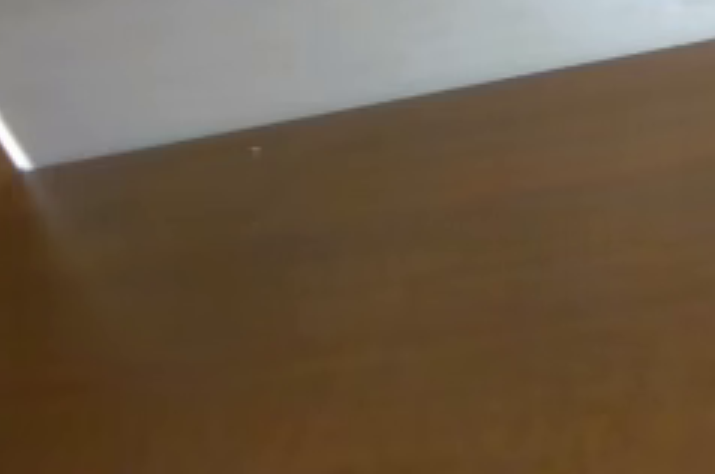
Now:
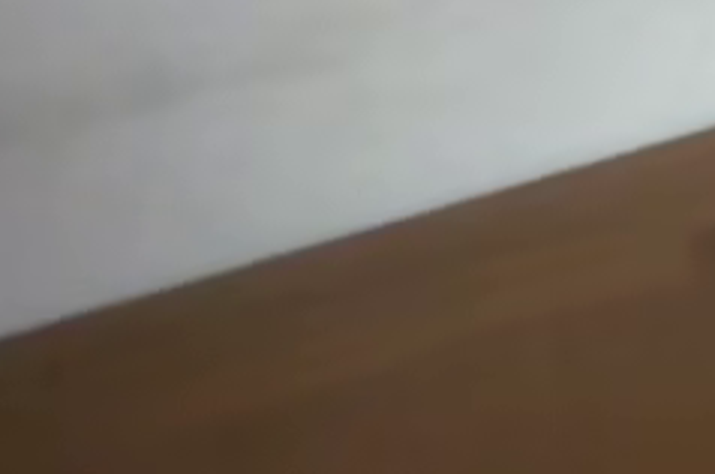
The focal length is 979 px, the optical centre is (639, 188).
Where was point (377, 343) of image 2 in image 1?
[656, 147]
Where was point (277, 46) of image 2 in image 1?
out of view
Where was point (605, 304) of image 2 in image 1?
out of view
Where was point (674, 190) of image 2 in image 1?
out of view
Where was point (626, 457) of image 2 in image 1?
out of view
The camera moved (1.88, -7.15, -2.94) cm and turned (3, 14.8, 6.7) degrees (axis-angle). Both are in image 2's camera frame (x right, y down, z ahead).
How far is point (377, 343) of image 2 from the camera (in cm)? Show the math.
Match in image 1: (656, 147)
Lens distortion: small
Without the rotation = (656, 147) rotated by (-3, -14.8, -6.7) degrees = (397, 211)
Shift in y = 211 - 343 = -132 px
Pixels from centre = 211 - 188 = 23 px
Depth = (focal length * move down - pixels from centre * move ahead) / shift = (979 * (-7.15) - 23 * (-2.94)) / (-132) = (-6999.85 - (-67.62)) / (-132) = -6932.23 / (-132) = 52.5 cm
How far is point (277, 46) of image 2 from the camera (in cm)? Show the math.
Match in image 1: out of view, so can't triangulate
Depth by eye ≈ 57.1 cm
